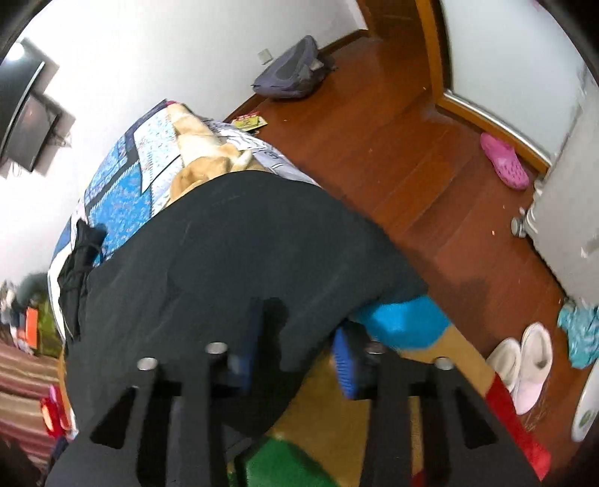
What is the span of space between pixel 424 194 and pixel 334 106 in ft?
2.027

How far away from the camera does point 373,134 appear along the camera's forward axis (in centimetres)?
77.8

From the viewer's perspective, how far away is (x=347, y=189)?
0.743 meters

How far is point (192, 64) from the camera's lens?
2.804ft

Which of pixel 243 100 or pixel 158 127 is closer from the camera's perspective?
pixel 158 127

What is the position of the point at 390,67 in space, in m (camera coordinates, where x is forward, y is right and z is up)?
(0.890, 0.530, 0.989)

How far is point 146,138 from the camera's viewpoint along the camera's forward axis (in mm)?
439

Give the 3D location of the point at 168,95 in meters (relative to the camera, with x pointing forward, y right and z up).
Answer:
(0.916, -0.680, 0.832)

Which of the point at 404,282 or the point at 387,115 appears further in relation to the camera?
the point at 387,115

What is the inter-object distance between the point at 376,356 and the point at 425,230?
63.3 centimetres

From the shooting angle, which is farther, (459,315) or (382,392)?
(459,315)

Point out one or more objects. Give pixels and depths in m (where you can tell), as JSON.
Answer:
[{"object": "wooden floor", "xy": [412, 169], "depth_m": 0.664}, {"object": "pink clog", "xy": [505, 161]}]

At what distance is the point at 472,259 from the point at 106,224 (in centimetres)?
94.5

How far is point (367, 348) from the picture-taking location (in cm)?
7.7

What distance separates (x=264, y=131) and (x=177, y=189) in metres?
0.996

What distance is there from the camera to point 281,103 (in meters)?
1.102

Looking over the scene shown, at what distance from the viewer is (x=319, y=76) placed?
3.192 ft

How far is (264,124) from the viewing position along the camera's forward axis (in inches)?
41.85
